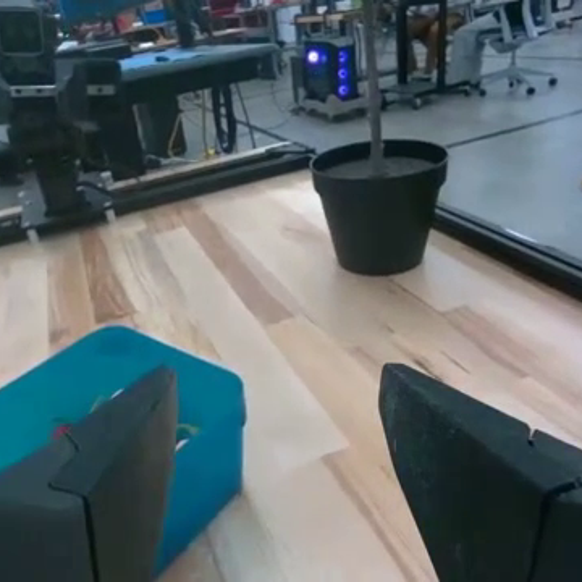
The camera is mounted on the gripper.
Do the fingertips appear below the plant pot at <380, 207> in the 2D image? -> yes
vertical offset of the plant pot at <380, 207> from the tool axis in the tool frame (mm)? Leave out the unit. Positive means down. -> 34
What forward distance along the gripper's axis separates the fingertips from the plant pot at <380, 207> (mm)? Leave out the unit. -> 355
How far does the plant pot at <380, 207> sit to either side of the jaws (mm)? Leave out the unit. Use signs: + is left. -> -119
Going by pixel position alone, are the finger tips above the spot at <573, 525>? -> yes
